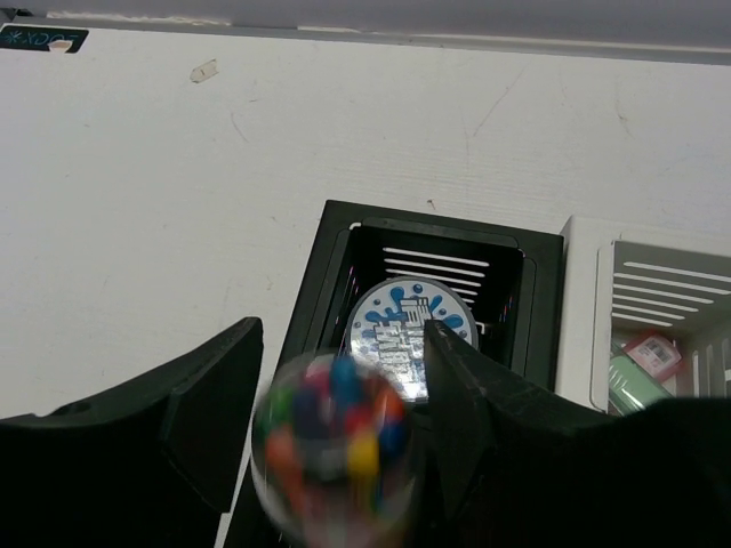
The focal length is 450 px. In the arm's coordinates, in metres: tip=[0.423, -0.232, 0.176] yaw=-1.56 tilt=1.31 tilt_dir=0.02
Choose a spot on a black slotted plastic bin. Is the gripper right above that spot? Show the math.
Black slotted plastic bin: at (506, 271)
Going straight down, the gripper lands at: (364, 405)
Offset right in the picture ≈ 0.070 m
Offset up in the picture ≈ 0.040 m
Picture right, in the arm's axes = (cos(yaw), sin(yaw)) = (cos(-1.56), sin(-1.56)) = (0.011, -1.000)
Picture up, in the arm's axes = (-sin(yaw), cos(yaw)) = (1.000, 0.011)
Move = offset right × picture right + offset up × picture up = 0.070 × (0.011, -1.000) + 0.040 × (1.000, 0.011) = (0.041, -0.070) m
Goal = tip + move = (0.423, -0.232) + (0.041, -0.070) = (0.464, -0.302) m
Length of the move = √(0.041² + (-0.070)²) = 0.081 m
Lined up (within 0.02 m)? 0.081 ≥ 0.02, so no
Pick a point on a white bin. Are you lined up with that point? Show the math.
White bin: at (635, 279)
Going straight down, the gripper lands at: (364, 405)
Offset right in the picture ≈ 0.133 m
Offset up in the picture ≈ 0.040 m
Picture right, in the arm's axes = (cos(yaw), sin(yaw)) = (cos(-1.56), sin(-1.56)) = (0.011, -1.000)
Picture up, in the arm's axes = (-sin(yaw), cos(yaw)) = (1.000, 0.011)
Move = offset right × picture right + offset up × picture up = 0.133 × (0.011, -1.000) + 0.040 × (1.000, 0.011) = (0.041, -0.133) m
Goal = tip + move = (0.423, -0.232) + (0.041, -0.133) = (0.464, -0.365) m
Length of the move = √(0.041² + (-0.133)²) = 0.139 m
Lined up (within 0.02 m)? 0.139 ≥ 0.02, so no
